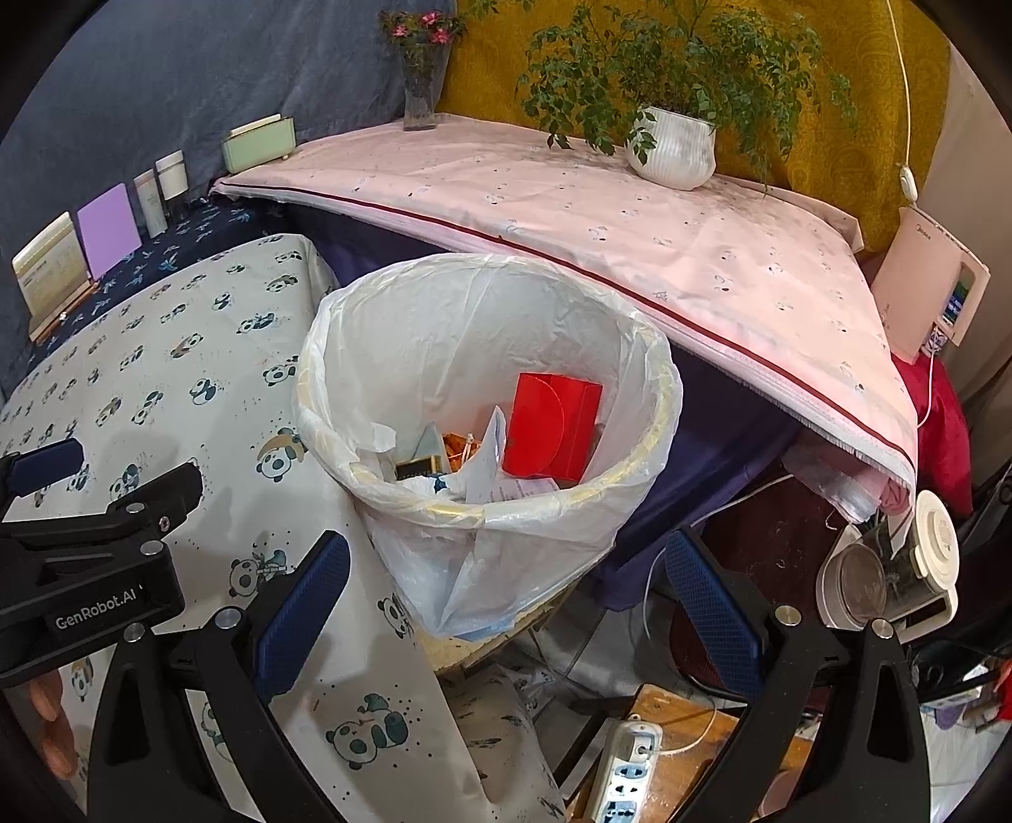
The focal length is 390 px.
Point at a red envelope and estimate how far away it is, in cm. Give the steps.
Position in the image: (551, 431)
Endpoints: (542, 476), (561, 375)
Size in pixels = sqrt((561 - 542)^2 + (476 - 375)^2) = 103 px
Actual size: about 8.9 cm
Distance = focal length * actual size / size in pixels = 390 * 8.9 / 103 = 33.7 cm
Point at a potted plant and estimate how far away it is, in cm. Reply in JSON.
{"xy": [674, 146], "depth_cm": 45.7}
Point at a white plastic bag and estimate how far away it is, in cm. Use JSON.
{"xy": [639, 355], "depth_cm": 26.3}
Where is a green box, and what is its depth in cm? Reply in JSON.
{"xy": [257, 146], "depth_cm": 60.7}
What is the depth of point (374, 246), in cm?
64.7
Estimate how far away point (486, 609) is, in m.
0.227
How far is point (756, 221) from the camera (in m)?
0.472
